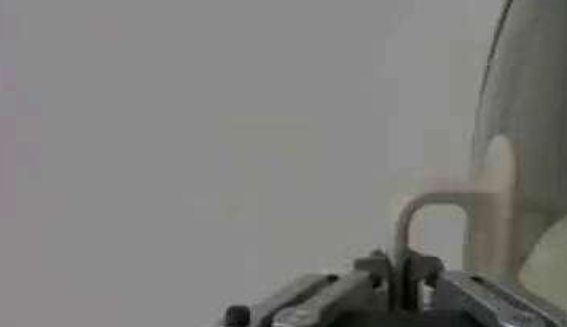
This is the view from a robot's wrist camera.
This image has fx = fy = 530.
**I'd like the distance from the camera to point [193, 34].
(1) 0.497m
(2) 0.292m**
1

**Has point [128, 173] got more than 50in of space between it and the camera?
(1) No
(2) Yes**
1

